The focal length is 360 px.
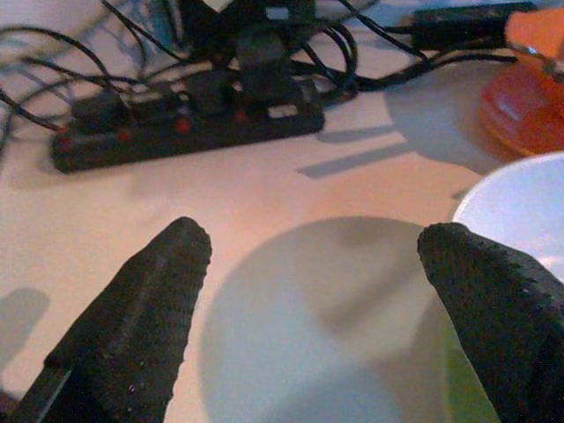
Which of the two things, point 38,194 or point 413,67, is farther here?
point 413,67

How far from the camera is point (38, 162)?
34.2 centimetres

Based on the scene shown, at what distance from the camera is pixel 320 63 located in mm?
385

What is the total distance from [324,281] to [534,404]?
0.514ft

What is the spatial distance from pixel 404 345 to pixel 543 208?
9.3 cm

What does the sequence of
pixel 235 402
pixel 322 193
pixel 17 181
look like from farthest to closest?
pixel 17 181 → pixel 322 193 → pixel 235 402

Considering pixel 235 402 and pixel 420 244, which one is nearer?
pixel 420 244

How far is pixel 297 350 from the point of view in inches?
7.33

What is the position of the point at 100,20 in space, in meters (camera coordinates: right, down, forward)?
(-0.218, -0.231, 0.428)

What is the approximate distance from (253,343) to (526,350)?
150mm

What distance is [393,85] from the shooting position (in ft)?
1.229

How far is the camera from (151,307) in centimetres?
6.7

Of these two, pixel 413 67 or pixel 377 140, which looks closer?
pixel 377 140

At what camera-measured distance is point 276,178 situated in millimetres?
294

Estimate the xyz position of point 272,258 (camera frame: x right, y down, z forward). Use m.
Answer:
(-0.007, 0.030, 0.232)

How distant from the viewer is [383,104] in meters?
0.355

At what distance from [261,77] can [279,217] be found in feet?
0.391

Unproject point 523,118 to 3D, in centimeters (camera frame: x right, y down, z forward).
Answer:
(19.6, -7.7, 29.0)

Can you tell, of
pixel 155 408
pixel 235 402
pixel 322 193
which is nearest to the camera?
pixel 155 408

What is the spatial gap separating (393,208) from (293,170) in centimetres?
8.9

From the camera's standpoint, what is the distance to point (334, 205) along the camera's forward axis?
10.37 inches

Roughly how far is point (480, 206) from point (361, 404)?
10.3 cm

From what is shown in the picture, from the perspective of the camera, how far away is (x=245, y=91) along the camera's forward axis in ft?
0.974
